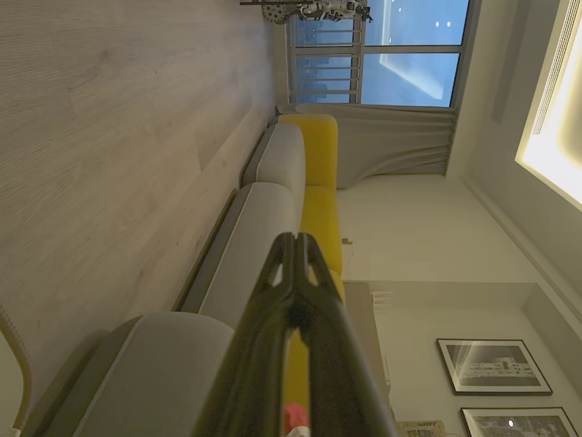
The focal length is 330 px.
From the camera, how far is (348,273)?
257.3cm

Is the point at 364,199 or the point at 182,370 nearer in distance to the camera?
the point at 182,370

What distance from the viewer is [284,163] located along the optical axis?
210.5cm

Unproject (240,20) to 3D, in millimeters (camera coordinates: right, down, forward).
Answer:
(-318, -1227, 1980)

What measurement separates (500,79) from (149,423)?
4209mm

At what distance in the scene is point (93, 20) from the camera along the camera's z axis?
2.321 feet

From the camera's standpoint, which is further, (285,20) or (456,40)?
(456,40)

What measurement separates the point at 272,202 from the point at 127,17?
3.408 ft

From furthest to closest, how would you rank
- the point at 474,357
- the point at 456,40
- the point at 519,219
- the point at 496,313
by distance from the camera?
the point at 456,40, the point at 519,219, the point at 496,313, the point at 474,357

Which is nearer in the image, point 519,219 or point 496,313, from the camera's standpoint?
point 496,313

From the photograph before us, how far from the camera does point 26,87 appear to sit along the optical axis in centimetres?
55.3

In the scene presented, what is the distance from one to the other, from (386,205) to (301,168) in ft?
4.699

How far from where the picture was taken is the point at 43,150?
59.7cm

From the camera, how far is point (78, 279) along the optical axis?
701 mm

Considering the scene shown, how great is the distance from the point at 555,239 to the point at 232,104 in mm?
2780

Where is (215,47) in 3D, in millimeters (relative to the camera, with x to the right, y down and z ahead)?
(-367, -820, 1551)

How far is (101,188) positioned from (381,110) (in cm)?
347.9

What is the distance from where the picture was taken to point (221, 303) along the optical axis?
43.08 inches

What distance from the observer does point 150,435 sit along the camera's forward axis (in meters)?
0.526

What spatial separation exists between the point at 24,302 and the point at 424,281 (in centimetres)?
244.5

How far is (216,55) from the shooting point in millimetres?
1575

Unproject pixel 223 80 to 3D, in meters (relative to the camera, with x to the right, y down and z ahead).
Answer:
(-0.353, -0.721, 1.698)

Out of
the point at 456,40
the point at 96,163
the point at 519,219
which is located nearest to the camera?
the point at 96,163
